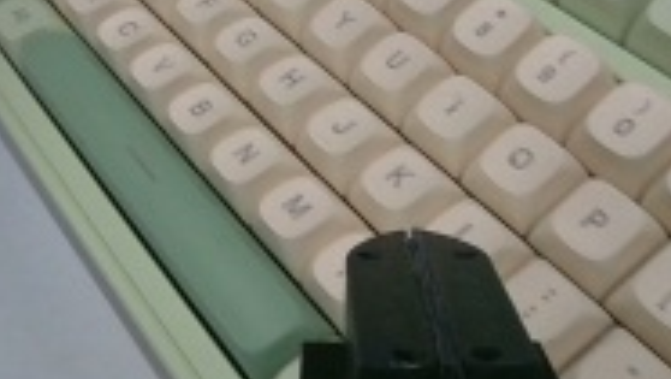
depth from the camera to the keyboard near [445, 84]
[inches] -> 6.5
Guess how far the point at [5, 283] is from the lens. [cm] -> 19.8
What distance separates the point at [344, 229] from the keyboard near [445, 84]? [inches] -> 1.5
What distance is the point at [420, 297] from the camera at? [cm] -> 8.3
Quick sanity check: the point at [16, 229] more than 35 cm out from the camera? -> No
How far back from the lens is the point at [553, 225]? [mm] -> 141
